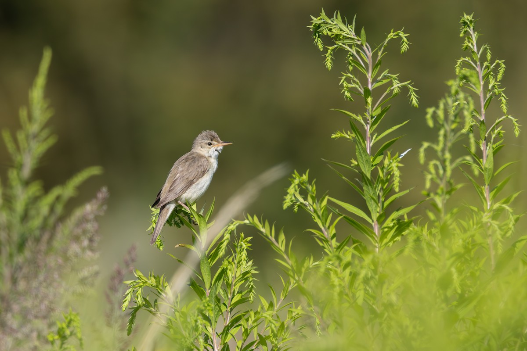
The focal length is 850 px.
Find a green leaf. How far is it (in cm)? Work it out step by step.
Pixel: (352, 209)
Opposite edges: (328, 197), (372, 221)
Size in pixels = sqrt((372 - 328)^2 + (221 - 197)^2) = 50 px
Physical size ≈ 5.2 cm
Distance = focal length * physical size / size in pixels = 850 * 5.2 / 50 = 88.4 cm
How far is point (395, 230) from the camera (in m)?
0.867
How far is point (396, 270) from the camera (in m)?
0.834
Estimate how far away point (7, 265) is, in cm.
113.1
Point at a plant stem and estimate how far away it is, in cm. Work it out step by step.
Pixel: (485, 148)
Opposite edges: (472, 28), (493, 268)
Size in pixels = sqrt((493 - 472)^2 + (268 - 28)^2) = 241 px
Physical size ≈ 25.1 cm
Distance = focal length * physical size / size in pixels = 850 * 25.1 / 241 = 88.5 cm
